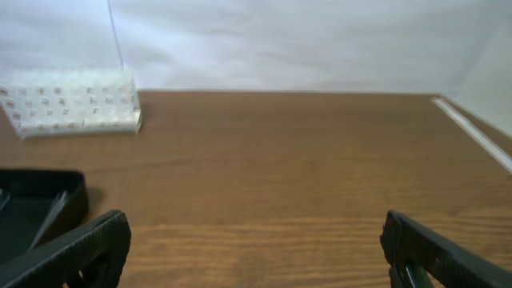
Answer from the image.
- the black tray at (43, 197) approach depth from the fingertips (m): 0.14
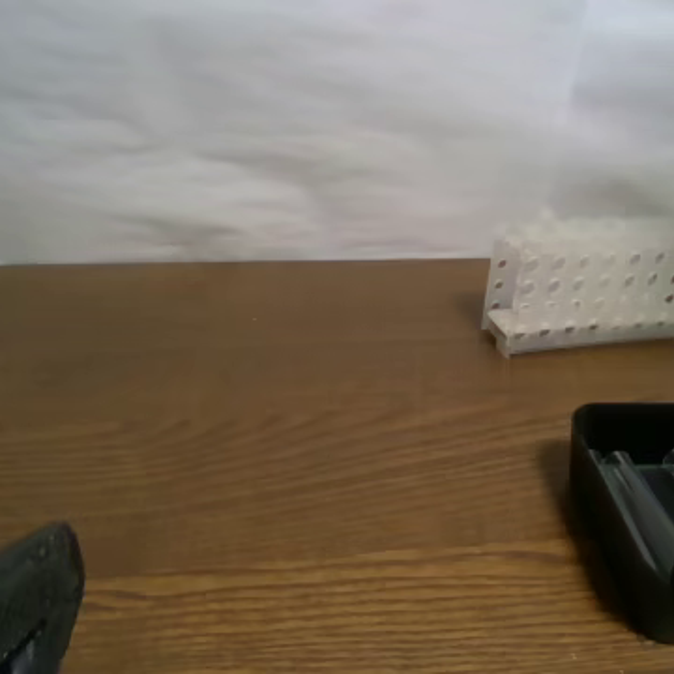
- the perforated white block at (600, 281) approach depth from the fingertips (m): 0.38
